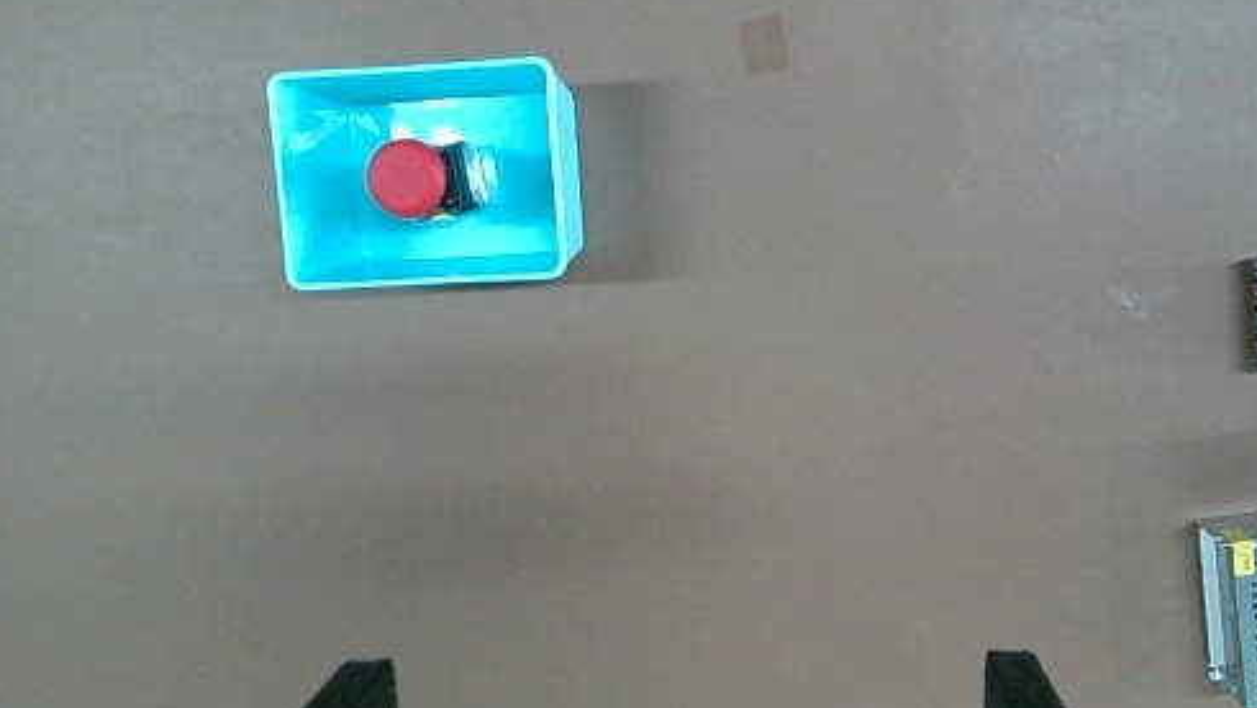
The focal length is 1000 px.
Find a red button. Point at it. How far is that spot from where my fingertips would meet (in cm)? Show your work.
Where the fingertips would meet: at (697, 679), depth ≈ 16.4 cm
Red button: at (406, 170), depth ≈ 48.4 cm
Ahead = object depth - fingertip depth = 48.4 - 16.4 = 32.0 cm
Right of the fingertips ≈ -16.2 cm
Down from the fingertips ≈ -12.7 cm
Straight-line distance = √(ahead² + right² + down²) = √(32.0² + (-16.2)² + (-12.7)²) = 38.0 cm
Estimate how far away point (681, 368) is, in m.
0.565
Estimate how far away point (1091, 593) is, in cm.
56.8
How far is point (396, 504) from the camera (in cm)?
58.2
